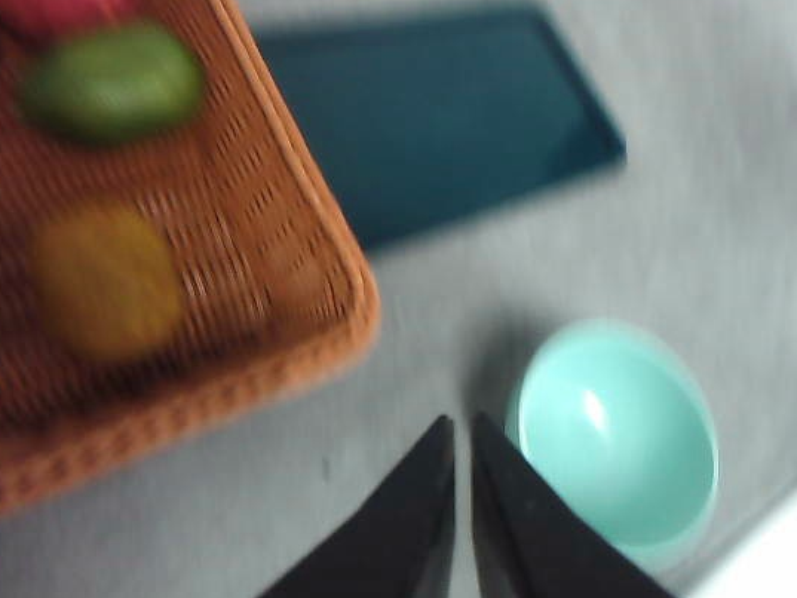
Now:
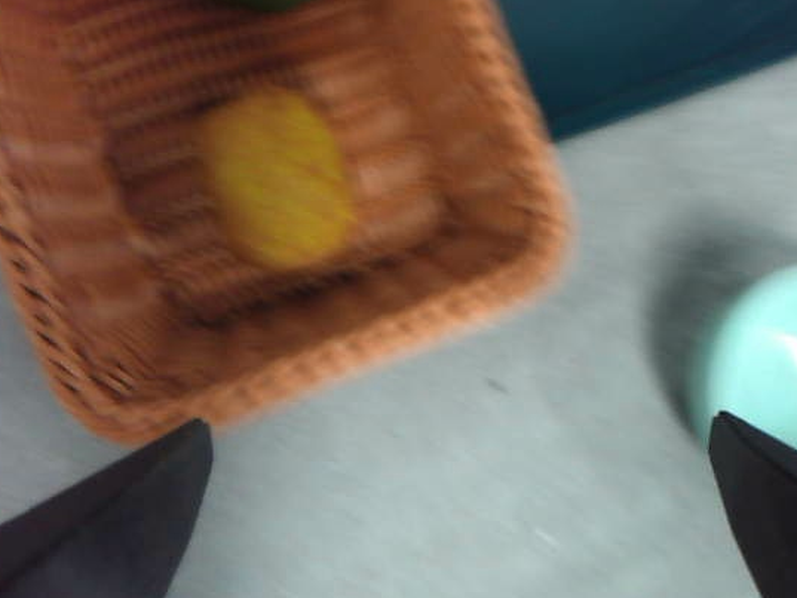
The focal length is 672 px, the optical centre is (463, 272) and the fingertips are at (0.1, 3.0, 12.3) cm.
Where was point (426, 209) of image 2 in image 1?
[251, 308]
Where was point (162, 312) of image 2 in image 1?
out of view
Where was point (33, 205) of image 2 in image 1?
out of view
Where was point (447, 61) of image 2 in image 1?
[258, 177]
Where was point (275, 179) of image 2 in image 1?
[102, 269]
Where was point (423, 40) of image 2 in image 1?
[238, 165]
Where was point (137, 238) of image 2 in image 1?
out of view
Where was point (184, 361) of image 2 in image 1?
out of view
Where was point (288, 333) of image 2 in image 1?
[108, 415]
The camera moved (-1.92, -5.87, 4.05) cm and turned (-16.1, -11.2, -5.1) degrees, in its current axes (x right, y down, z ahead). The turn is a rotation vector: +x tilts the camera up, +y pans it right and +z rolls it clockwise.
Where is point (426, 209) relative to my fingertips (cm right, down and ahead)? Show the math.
Same point in image 1: (251, 308)
Lens distortion: small
Without the rotation = (251, 308) rotated by (16.1, 11.2, 5.1) degrees = (392, 105)
Shift in y = 105 - 209 = -104 px
Pixels from centre = 105 - 272 = -167 px
Depth = (focal length * move down - pixels from centre * move ahead) / shift = (672 * (-5.87) - (-167) * 4.05) / (-104) = (-3944.64 - (-676.35)) / (-104) = -3268.29 / (-104) = 31.4 cm
Right of the camera = (x - centre x) * depth / focal length = (426 - 463) * 31.4 / 672 = -1.7 cm
Down from the camera = (y - centre y) * depth / focal length = (209 - 272) * 31.4 / 672 = -2.9 cm
Offset = (right, down, depth) - fingertips = (-1.7, -2.9, 31.4) - (0.1, 3.0, 12.3) = (-1.8, -5.9, 19.1) cm
Is that point where the fingertips would close? no
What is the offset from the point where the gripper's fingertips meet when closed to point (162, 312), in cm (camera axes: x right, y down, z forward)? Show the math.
Same point in image 1: out of view, so can't triangulate
Estimated depth ~ 27.7 cm
Right of the camera = (x - centre x) * depth / focal length = (162 - 463) * 27.7 / 672 = -12.4 cm
Down from the camera = (y - centre y) * depth / focal length = (312 - 272) * 27.7 / 672 = 1.6 cm
Offset = (right, down, depth) - fingertips = (-12.4, 1.6, 27.7) - (0.1, 3.0, 12.3) = (-12.5, -1.4, 15.4) cm
Is that point where the fingertips would close? no
